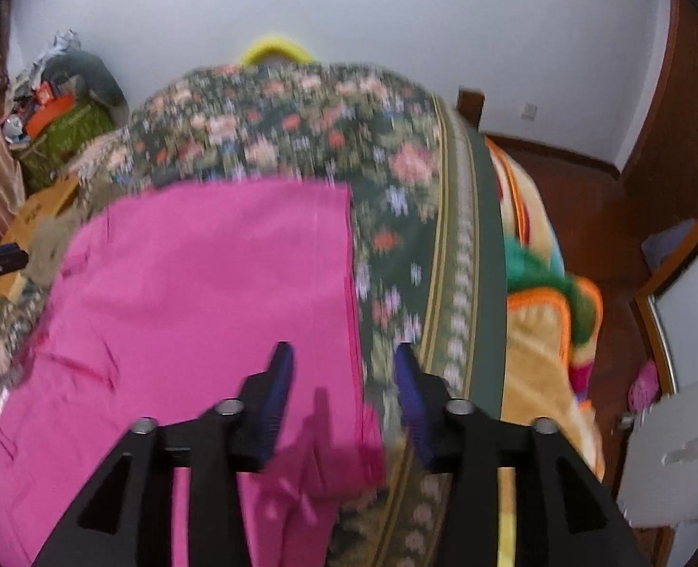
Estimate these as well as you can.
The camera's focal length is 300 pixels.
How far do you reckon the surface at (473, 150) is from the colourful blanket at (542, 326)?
I get 20.9cm.
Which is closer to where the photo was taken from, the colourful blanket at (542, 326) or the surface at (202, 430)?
the surface at (202, 430)
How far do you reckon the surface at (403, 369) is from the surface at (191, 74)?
roughly 77.4cm
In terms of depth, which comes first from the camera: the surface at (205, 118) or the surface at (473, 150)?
The surface at (473, 150) is in front.
